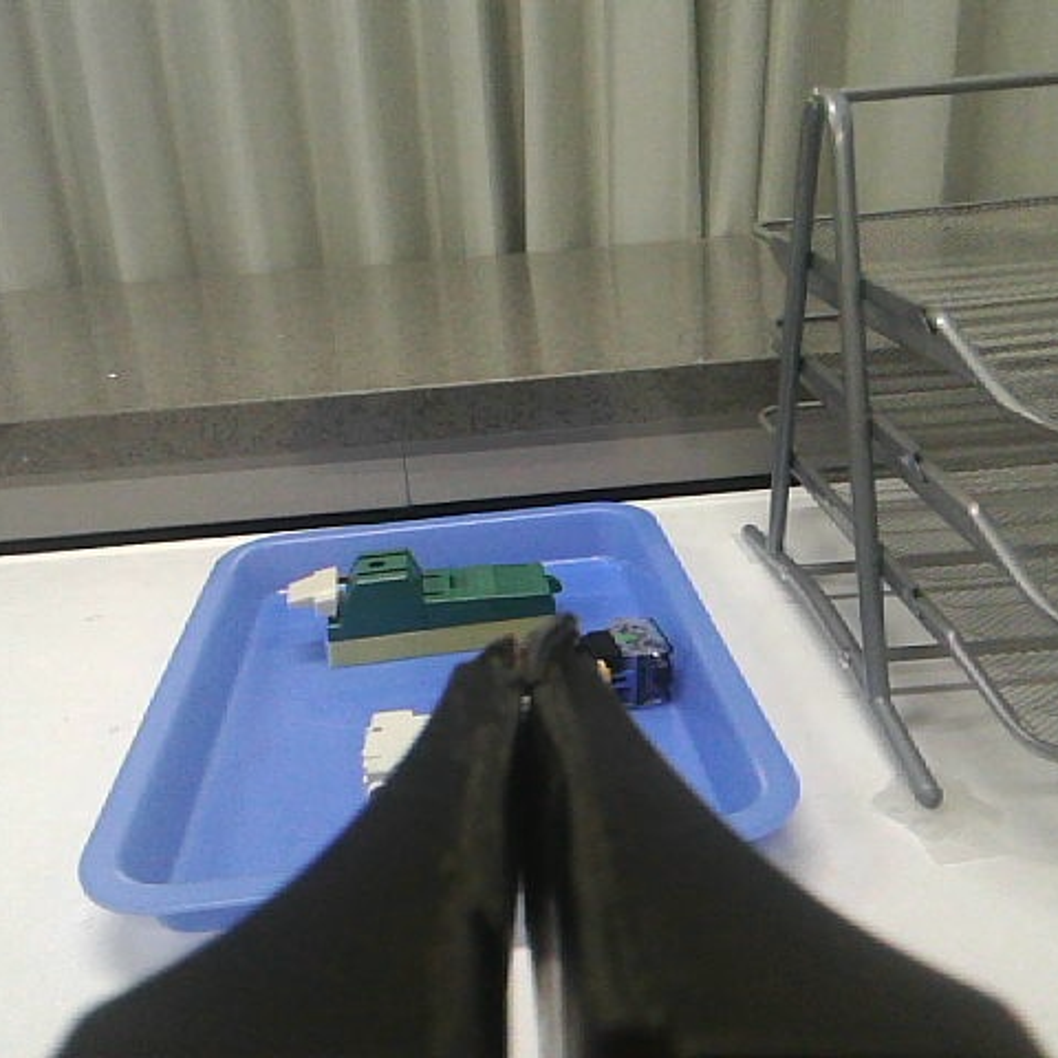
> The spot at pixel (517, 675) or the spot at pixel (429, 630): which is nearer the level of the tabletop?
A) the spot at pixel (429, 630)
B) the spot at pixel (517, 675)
A
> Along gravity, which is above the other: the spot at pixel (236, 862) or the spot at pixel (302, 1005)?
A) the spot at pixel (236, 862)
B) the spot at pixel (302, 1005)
B
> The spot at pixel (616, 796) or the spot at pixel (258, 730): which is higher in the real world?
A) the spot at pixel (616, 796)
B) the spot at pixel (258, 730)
A
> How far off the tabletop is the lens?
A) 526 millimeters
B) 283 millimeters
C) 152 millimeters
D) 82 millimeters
B
